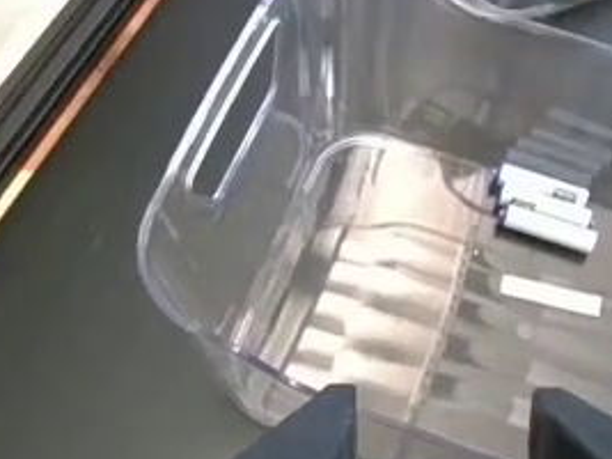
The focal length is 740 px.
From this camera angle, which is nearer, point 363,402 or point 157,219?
point 157,219

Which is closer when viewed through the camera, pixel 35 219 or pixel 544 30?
pixel 544 30

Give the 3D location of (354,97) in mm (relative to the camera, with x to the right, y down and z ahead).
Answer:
(23, -59, 342)

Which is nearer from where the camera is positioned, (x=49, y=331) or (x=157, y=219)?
(x=157, y=219)

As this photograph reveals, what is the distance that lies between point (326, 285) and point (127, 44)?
0.167 meters

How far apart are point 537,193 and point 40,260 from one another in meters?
0.220

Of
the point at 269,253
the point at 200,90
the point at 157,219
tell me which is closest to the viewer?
the point at 157,219

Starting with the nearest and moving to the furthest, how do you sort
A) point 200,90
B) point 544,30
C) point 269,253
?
point 544,30, point 269,253, point 200,90

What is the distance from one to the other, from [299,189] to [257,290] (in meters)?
0.053

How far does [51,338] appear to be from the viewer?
31.1 centimetres

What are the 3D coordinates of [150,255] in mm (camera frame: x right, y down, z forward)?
(-43, 8, 212)

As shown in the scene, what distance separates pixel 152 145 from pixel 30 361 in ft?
0.376

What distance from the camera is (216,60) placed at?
0.390 metres

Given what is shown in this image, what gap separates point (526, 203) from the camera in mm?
331

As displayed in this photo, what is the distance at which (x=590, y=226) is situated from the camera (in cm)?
33.9

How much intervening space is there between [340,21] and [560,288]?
149 millimetres

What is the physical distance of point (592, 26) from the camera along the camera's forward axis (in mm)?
408

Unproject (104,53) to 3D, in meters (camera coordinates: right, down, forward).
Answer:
(-0.098, -0.086, 0.387)

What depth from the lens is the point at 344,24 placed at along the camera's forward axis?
30.2cm

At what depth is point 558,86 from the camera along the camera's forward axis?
0.300 m

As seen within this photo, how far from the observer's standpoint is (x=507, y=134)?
0.333 meters

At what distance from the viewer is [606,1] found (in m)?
0.418

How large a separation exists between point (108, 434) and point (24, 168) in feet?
0.430
